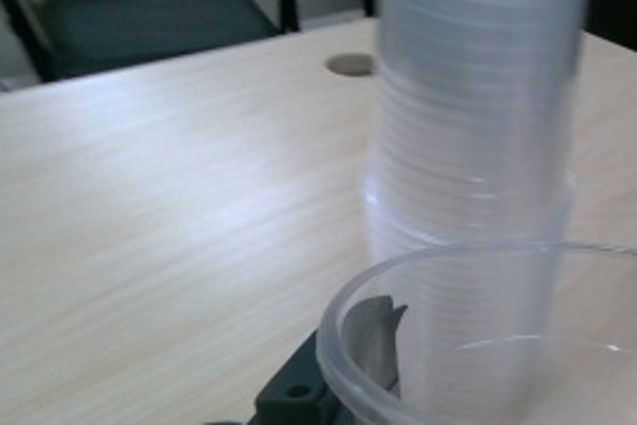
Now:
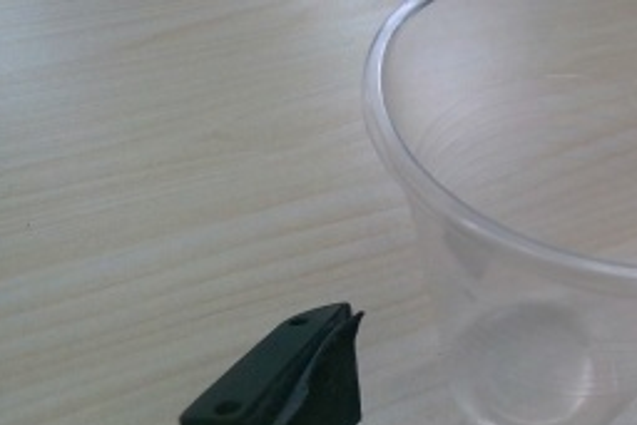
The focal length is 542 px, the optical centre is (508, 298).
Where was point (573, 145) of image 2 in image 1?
[107, 293]
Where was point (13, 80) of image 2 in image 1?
out of view
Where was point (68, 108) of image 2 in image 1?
out of view
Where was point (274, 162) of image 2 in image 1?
out of view
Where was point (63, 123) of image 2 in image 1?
out of view
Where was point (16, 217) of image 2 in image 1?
out of view
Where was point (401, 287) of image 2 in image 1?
out of view
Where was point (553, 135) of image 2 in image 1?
[89, 289]
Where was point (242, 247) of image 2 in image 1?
out of view
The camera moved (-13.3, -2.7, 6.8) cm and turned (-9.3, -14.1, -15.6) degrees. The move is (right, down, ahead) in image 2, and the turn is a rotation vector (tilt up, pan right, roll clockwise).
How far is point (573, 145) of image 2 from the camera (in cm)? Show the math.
Match in image 1: (107, 293)
Lens distortion: small
Corrected for the turn = (107, 293) rotated by (9.3, 14.1, 15.6) degrees = (301, 131)
Disparity in x = 301 - 573 = -272 px
Pixels from centre = 301 - 508 = -207 px
Depth = (focal length * move right - pixels from centre * move ahead) / disparity = (542 * (-13.3) - (-207) * 6.8) / (-272) = (-7208.6 - (-1407.6)) / (-272) = -5801 / (-272) = 21.3 cm
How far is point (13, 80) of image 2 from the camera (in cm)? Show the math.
Match in image 1: out of view, so can't triangulate
Depth ~ 19.7 cm
